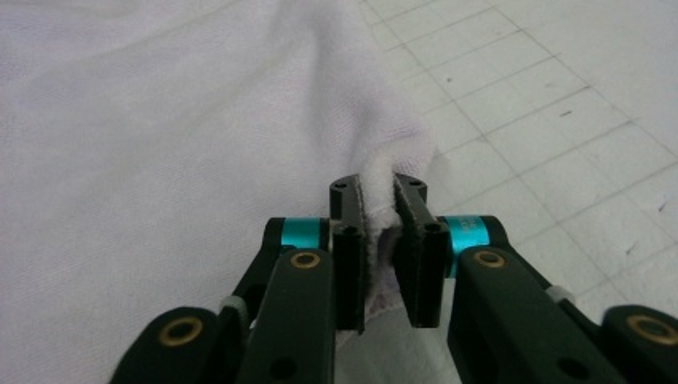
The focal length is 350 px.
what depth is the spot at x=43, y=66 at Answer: Approx. 18 cm.
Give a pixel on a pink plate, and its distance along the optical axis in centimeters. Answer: I can't spot any pink plate.
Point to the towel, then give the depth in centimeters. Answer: x=159, y=120, 15 cm
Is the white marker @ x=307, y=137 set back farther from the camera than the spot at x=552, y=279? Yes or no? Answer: I can't find the white marker in this picture.
